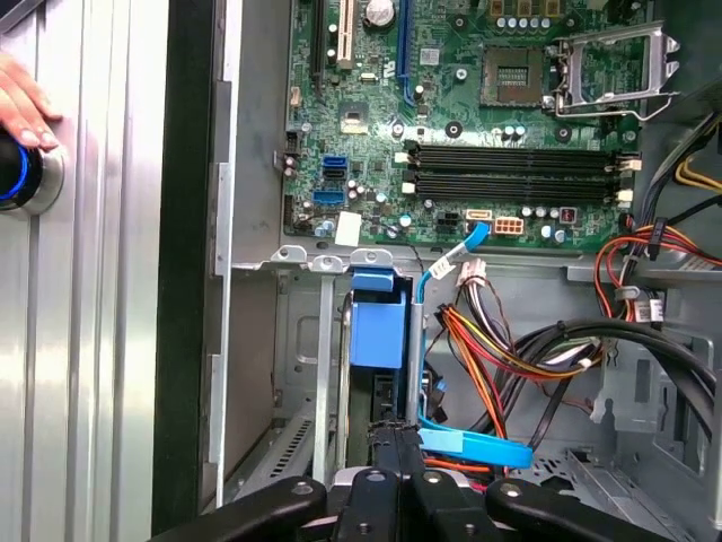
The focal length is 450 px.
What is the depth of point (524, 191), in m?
0.31
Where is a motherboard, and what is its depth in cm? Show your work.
Location: (426, 132)
Edge pixels: (288, 115), (639, 127)
Apparent size = √((639 − 288)² + (127 − 115)²) = 351 px
Physical size ≈ 24.7 cm
Depth = focal length × physical size / apparent size = 450 × 24.7 / 351 = 31.7 cm
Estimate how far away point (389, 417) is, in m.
0.19
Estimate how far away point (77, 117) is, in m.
0.36
